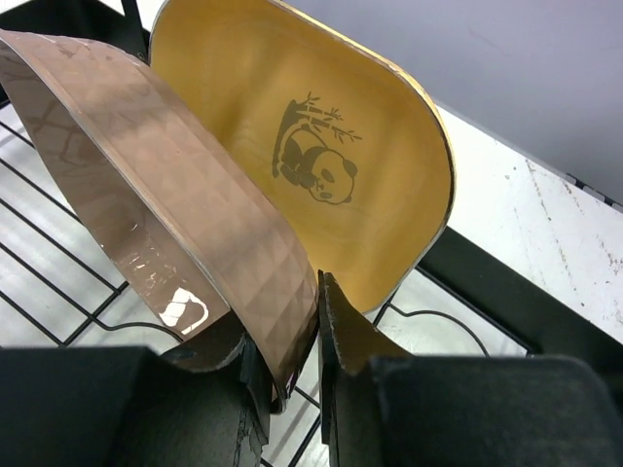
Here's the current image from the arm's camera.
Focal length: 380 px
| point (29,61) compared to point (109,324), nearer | point (29,61) |
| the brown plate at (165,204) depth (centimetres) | 8 |
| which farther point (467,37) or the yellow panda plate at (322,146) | point (467,37) |
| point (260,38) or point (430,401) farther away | point (260,38) |
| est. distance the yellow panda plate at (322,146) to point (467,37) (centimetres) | 24 |
